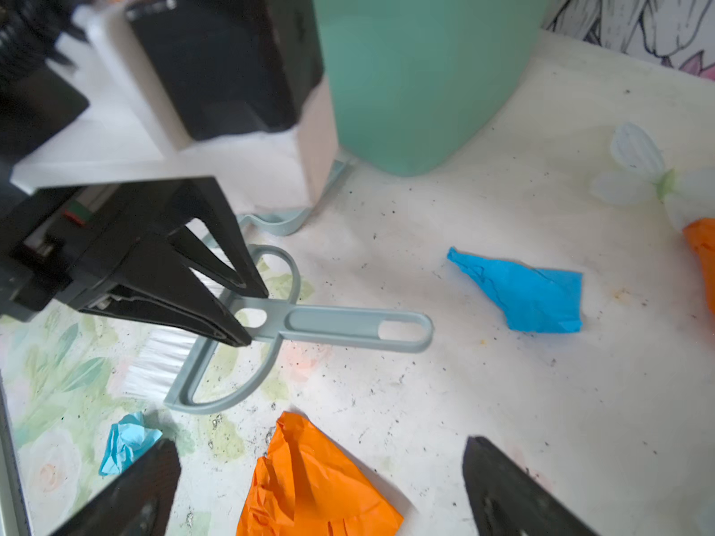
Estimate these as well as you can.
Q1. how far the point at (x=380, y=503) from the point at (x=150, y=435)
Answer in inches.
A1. 7.6 inches.

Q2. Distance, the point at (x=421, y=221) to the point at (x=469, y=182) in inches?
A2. 2.3 inches.

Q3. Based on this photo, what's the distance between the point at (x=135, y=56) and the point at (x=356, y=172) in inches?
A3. 11.2 inches.

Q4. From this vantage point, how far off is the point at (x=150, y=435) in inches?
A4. 9.1 inches.

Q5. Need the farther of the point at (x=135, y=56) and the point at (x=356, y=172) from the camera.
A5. The point at (x=356, y=172).

